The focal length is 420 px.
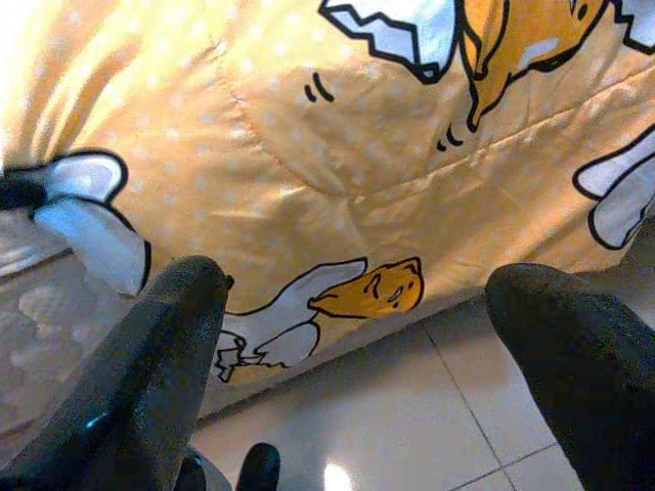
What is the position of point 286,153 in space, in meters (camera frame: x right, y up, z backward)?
(-0.032, 0.071, -0.329)

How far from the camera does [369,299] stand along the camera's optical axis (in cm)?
50.6

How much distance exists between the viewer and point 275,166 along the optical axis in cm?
33.3

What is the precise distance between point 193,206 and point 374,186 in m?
0.157

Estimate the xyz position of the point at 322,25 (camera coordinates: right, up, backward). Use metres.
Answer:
(-0.003, 0.162, -0.305)

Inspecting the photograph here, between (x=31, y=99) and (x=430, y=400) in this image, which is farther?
(x=430, y=400)

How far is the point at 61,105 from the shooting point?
331 mm

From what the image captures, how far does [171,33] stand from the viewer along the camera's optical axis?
317mm

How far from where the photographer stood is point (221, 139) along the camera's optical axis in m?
0.320

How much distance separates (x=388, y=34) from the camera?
1.028 ft

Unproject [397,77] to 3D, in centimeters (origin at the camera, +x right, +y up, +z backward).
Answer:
(5.5, 12.9, -32.1)

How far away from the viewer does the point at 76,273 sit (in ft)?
1.233

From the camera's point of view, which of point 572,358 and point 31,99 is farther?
point 31,99

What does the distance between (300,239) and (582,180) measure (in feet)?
0.943

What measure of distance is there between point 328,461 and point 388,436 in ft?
0.352

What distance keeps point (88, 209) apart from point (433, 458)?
600 mm

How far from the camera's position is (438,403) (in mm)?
687

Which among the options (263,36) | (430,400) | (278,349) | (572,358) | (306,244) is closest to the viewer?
(572,358)

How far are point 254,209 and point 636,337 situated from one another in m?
0.310

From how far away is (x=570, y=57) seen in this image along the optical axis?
341mm

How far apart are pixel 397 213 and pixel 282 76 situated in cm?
17.3

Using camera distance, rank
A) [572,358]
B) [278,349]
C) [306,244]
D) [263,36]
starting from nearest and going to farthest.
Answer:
[572,358], [263,36], [306,244], [278,349]

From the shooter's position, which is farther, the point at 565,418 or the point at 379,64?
the point at 379,64
